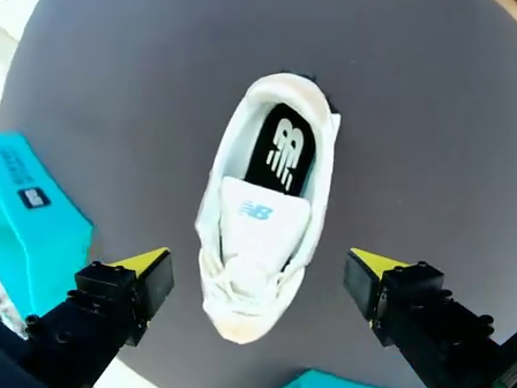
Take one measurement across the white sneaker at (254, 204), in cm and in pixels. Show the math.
Actual size ≈ 9.1 cm
Opposite edges: (206, 190), (322, 225)
Size in the image = √((322 - 206)² + (225 - 190)²) = 121 px
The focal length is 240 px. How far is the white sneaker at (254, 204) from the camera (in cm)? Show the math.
Distance = focal length × actual size / size in the image = 240 × 9.1 / 121 = 18.0 cm
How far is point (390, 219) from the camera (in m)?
0.240
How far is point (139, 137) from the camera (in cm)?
29.7
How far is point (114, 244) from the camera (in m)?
0.316
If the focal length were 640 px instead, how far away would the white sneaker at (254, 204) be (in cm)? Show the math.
Distance = focal length × actual size / size in the image = 640 × 9.1 / 121 = 48.1 cm
